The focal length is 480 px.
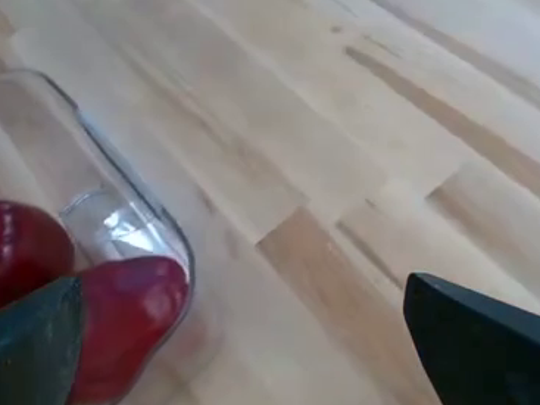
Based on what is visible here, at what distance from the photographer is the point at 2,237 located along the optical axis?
0.729 ft

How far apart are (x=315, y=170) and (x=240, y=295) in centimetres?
9.1

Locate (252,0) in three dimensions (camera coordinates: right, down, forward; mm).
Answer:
(-15, -155, 371)

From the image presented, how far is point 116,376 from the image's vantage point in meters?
0.213

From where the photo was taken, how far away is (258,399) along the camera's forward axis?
252mm

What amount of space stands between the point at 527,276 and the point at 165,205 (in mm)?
208

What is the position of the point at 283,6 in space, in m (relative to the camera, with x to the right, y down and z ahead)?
(0.009, -0.146, 0.364)

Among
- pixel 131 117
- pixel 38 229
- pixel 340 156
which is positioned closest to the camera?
pixel 38 229

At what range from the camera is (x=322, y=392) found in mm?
250

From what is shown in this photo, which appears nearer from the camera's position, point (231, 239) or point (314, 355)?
point (314, 355)

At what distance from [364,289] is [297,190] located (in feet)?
0.235

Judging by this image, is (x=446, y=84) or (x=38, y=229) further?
(x=446, y=84)

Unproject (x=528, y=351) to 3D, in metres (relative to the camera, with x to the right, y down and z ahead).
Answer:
(0.039, 0.022, 0.076)

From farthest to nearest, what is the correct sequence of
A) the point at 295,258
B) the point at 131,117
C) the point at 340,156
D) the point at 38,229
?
the point at 131,117 → the point at 340,156 → the point at 295,258 → the point at 38,229

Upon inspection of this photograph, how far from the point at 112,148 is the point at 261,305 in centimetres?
15.8

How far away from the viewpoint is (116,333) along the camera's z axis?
0.695 feet

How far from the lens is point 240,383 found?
10.08 inches

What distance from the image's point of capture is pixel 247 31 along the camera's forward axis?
36.0cm

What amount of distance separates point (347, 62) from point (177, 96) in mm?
121

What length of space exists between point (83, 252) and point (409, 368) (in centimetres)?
20.6

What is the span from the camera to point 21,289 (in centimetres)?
22.9

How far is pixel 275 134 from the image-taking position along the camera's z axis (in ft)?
1.046

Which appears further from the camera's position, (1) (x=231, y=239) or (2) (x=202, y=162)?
(2) (x=202, y=162)
